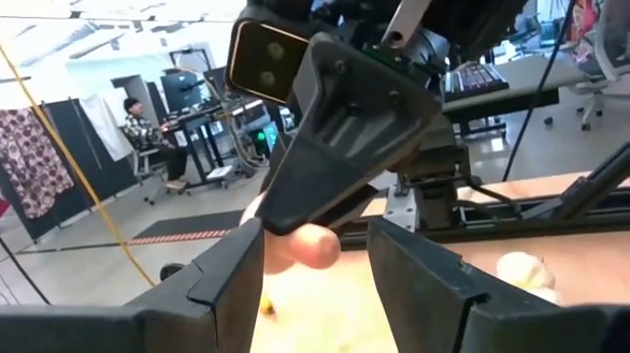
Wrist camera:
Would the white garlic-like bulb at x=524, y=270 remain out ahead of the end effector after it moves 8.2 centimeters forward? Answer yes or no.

Yes.

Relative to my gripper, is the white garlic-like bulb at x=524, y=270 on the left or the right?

right

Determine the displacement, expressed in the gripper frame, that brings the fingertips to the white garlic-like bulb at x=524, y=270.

Right 21.3 centimeters; down 14.1 centimeters; forward 18.2 centimeters.

